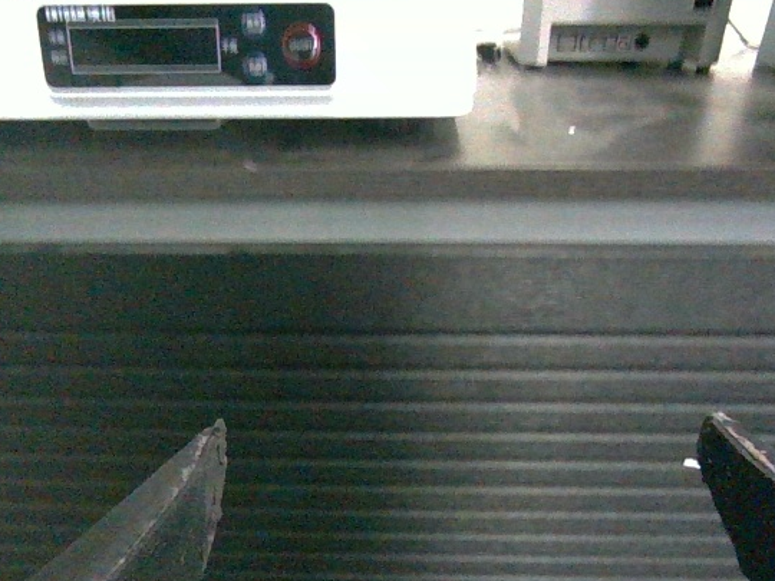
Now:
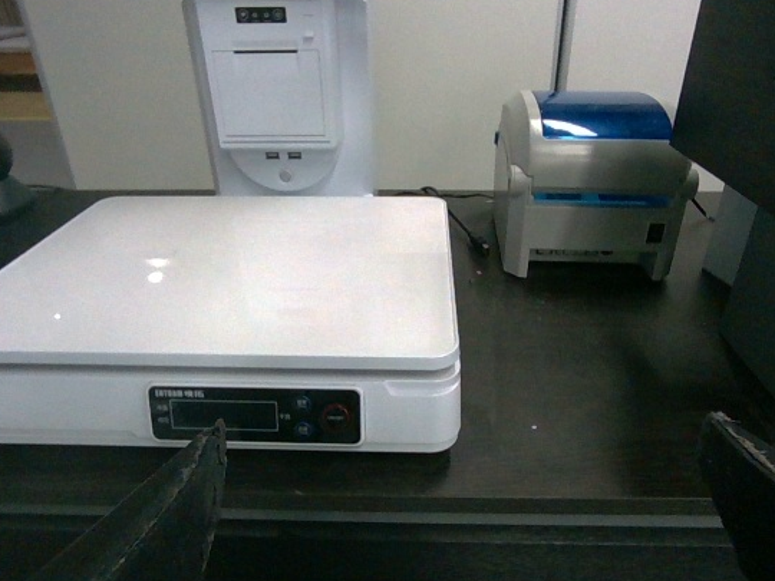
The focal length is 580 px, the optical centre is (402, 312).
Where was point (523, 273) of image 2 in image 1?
[543, 58]
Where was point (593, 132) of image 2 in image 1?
out of view
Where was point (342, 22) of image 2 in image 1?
out of view
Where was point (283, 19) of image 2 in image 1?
out of view
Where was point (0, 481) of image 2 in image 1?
out of view
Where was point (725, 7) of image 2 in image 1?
out of view
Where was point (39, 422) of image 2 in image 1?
out of view
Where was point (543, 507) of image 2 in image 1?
[590, 189]
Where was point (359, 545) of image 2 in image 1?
[337, 263]
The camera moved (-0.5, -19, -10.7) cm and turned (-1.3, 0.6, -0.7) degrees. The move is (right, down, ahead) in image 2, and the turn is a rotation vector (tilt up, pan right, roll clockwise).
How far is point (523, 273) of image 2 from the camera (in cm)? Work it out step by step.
Match in image 1: (543, 58)
Lens distortion: small
Without the rotation = (543, 58) rotated by (1.3, -0.6, 0.7) degrees = (541, 45)
Parallax in y = 45 - 273 = -228 px
Pixels from centre = 45 - 312 = -267 px
Depth = (focal length · move down - pixels from centre · move ahead) / parallax = (580 · (-19) - (-267) · (-10.7)) / (-228) = (-11020 - 2856.9) / (-228) = -13876.9 / (-228) = 60.9 cm
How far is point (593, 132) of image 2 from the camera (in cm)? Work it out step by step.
Match in image 1: out of view, so can't triangulate
Depth ≈ 54.5 cm
